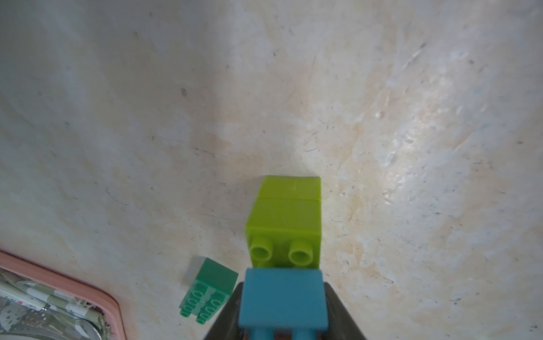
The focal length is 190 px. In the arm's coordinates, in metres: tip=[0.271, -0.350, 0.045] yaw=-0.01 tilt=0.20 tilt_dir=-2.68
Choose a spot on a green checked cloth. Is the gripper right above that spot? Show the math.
Green checked cloth: at (72, 308)
Where the gripper would land: (287, 232)
Gap right in the image ≈ -0.274 m
Gap up in the image ≈ -0.166 m
Image right, in the arm's axes = (cos(yaw), sin(yaw)) = (cos(-0.01), sin(-0.01)) = (1.000, -0.010)
Image up, in the arm's axes = (-sin(yaw), cos(yaw)) = (0.010, 1.000)
Move = gap right × image right + gap up × image up = -0.274 × (1.000, -0.010) + (-0.166) × (0.010, 1.000) = (-0.276, -0.163) m
New position = tip + move = (0.271, -0.350) + (-0.276, -0.163) = (-0.005, -0.513) m
Distance to move = √((-0.276)² + (-0.163)²) = 0.321 m
Lined up (within 0.02 m)? 0.321 ≥ 0.02, so no
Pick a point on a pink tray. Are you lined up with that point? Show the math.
Pink tray: at (80, 292)
Where the gripper would land: (287, 232)
Gap right in the image ≈ -0.248 m
Gap up in the image ≈ -0.133 m
Image right, in the arm's axes = (cos(yaw), sin(yaw)) = (cos(-0.01), sin(-0.01)) = (1.000, -0.010)
Image up, in the arm's axes = (-sin(yaw), cos(yaw)) = (0.010, 1.000)
Move = gap right × image right + gap up × image up = -0.248 × (1.000, -0.010) + (-0.133) × (0.010, 1.000) = (-0.249, -0.131) m
New position = tip + move = (0.271, -0.350) + (-0.249, -0.131) = (0.022, -0.481) m
Distance to move = √((-0.249)² + (-0.131)²) = 0.281 m
Lined up (within 0.02 m)? 0.281 ≥ 0.02, so no
